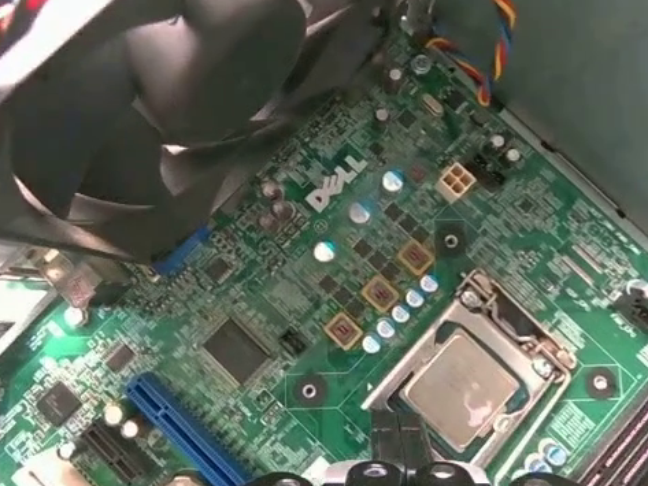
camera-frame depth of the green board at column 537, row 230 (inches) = 8
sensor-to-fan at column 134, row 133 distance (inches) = 4
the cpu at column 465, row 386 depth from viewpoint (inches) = 7
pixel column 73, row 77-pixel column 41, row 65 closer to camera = pixel column 41, row 65
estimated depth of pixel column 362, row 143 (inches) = 8
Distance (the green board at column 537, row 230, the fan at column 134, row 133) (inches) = 6
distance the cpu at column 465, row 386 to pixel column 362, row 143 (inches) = 4
